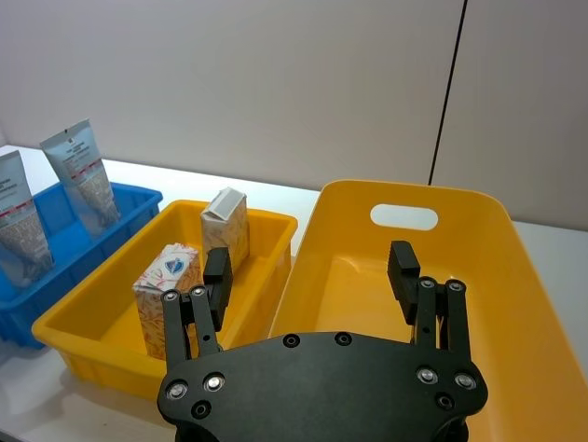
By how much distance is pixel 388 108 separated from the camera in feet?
1.832

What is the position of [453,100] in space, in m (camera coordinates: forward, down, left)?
(0.522, -0.174, -0.229)

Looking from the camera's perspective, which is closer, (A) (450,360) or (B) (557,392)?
(A) (450,360)

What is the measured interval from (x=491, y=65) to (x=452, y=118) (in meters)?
0.084

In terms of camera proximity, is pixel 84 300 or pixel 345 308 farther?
pixel 345 308

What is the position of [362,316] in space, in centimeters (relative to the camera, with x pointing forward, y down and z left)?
(42.0, 11.0, -7.9)

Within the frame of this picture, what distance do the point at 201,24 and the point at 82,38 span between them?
0.786ft

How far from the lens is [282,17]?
53.3 centimetres

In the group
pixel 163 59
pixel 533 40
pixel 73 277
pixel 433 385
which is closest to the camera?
pixel 433 385

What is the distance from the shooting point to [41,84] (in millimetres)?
729

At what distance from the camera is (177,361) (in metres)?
0.132

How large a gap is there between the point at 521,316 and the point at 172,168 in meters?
0.657

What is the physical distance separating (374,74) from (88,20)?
0.495 metres

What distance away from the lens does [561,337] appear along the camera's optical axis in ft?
0.852

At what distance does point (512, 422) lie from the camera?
0.300 metres

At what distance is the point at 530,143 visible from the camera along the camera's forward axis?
1.709ft

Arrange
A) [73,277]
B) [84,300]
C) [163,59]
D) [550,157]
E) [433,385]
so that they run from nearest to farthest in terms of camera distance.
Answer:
[433,385]
[84,300]
[73,277]
[550,157]
[163,59]

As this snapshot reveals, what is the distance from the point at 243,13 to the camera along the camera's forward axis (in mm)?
548

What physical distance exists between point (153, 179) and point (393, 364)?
68.0cm

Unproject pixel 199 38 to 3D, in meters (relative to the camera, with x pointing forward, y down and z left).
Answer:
(0.591, -0.296, 0.153)

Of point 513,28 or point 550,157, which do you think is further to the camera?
point 550,157

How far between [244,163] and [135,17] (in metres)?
0.298

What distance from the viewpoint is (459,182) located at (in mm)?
589
